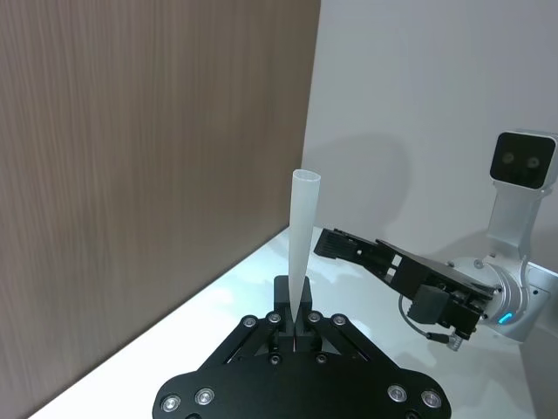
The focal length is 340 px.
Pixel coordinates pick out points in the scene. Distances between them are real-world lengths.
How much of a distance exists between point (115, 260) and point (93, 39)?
0.240 meters

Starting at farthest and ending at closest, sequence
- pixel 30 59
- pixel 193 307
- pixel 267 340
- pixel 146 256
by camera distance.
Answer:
pixel 193 307
pixel 146 256
pixel 30 59
pixel 267 340

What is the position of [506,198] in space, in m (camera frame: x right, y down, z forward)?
(0.193, -0.011, 0.287)

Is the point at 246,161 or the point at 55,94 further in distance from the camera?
the point at 246,161

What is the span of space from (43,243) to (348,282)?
507 mm

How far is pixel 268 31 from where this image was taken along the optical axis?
22.35 inches

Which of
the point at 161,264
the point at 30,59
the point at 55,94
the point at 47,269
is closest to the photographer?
the point at 30,59

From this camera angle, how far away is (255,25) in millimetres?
529

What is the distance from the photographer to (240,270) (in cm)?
66.8

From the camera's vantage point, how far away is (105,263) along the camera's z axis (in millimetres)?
400

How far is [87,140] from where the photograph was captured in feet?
1.109

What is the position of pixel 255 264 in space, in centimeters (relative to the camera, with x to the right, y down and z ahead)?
(-4.7, 10.6, 69.4)

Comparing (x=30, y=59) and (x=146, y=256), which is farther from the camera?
(x=146, y=256)

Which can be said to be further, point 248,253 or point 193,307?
point 248,253

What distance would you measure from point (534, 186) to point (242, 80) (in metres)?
0.419

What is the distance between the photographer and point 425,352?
20.14 inches

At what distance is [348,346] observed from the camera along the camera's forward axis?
5.67 inches

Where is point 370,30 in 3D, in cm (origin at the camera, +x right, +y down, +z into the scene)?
(18.4, -35.9, 67.6)

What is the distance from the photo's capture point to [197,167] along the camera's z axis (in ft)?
1.639

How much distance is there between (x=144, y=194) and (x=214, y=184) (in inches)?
5.59

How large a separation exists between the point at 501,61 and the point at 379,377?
67.2cm

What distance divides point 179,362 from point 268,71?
483 millimetres

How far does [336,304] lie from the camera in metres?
0.598
